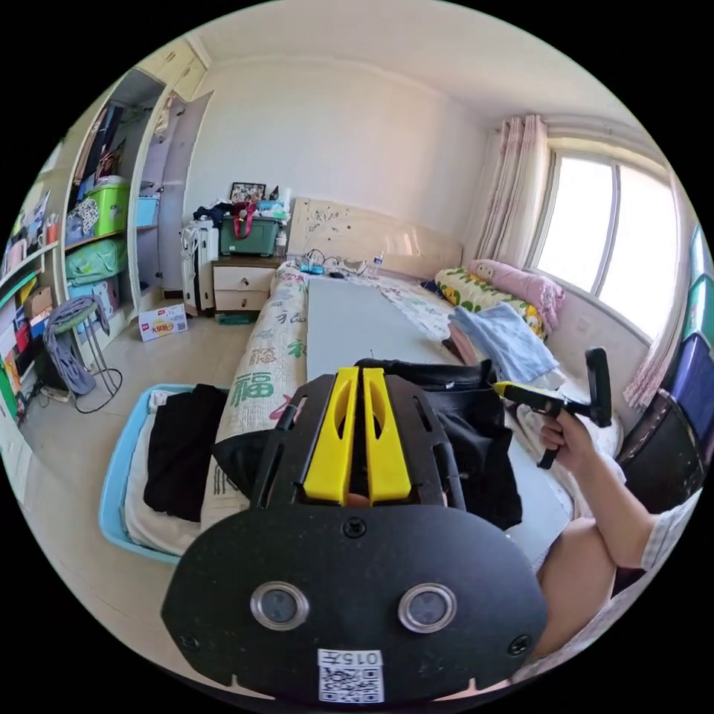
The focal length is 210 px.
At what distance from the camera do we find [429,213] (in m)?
2.112

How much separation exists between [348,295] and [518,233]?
2.027 metres

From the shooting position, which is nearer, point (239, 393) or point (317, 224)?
point (239, 393)

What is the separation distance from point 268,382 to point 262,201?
1.990 m

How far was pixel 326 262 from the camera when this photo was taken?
1.713 m

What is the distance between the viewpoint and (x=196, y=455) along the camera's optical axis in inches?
16.79

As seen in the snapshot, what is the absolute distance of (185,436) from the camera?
0.445m

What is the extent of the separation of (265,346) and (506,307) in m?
0.989

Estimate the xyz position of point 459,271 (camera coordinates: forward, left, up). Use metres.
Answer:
(1.853, -1.015, 0.926)

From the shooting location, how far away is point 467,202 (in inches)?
81.96

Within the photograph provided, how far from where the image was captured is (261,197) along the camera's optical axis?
5.226 ft

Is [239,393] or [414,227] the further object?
[414,227]

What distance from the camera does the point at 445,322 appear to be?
1197 millimetres

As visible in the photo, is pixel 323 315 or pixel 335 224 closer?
pixel 323 315

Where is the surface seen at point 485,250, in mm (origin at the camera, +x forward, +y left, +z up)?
(1983, -1490, 1324)

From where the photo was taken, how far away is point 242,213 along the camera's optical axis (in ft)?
4.437

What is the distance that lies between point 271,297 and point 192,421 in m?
0.739

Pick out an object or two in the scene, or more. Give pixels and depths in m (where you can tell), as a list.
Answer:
- blue basket (111, 483)
- stool (69, 322)
- black short sleeve shirt (476, 438)
- grey board (349, 328): 0.789 m
